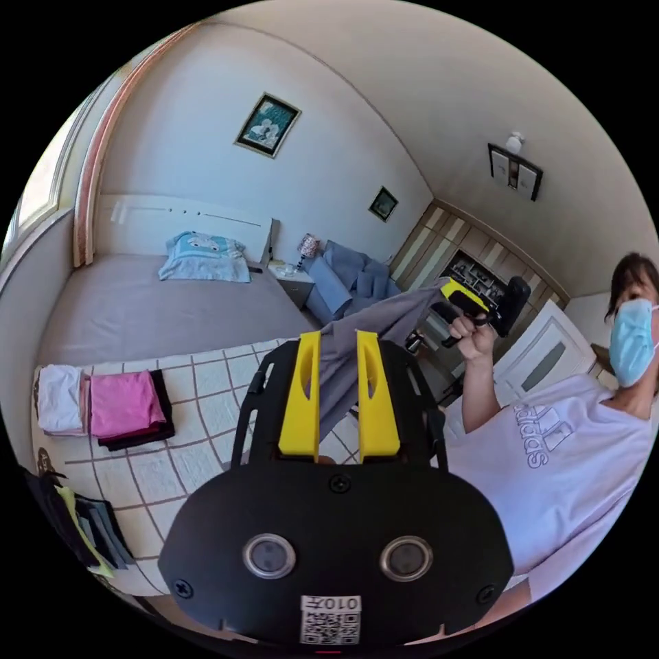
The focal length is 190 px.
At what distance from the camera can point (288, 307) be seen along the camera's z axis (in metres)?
2.436

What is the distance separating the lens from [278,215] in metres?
2.865

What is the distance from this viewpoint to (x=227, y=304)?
1905 millimetres

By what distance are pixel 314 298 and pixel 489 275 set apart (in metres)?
5.009

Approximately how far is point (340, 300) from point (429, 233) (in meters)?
4.269

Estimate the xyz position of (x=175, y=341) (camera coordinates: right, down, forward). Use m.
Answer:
(-1.295, 0.049, 1.264)

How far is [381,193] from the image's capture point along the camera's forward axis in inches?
147.81

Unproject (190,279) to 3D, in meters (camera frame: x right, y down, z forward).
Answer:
(-1.708, -0.673, 1.870)

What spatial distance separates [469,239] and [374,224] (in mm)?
3009

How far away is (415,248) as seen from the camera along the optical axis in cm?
555.0

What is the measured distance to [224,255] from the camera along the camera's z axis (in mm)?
2227

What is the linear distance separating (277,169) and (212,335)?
267.6 centimetres

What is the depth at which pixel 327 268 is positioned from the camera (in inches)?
143.76

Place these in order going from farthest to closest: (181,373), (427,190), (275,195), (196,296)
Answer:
1. (427,190)
2. (275,195)
3. (196,296)
4. (181,373)

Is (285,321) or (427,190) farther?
(427,190)

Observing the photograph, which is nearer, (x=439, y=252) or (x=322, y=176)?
(x=322, y=176)

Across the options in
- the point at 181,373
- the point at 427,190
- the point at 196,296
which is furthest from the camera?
the point at 427,190

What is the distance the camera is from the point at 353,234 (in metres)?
4.257

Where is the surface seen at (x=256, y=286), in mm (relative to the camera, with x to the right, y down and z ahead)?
(-1049, -664, 2449)

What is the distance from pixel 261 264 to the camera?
3.081m

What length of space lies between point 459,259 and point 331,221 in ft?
13.257

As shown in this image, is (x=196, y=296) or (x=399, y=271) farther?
(x=399, y=271)

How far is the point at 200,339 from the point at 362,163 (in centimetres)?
415.8
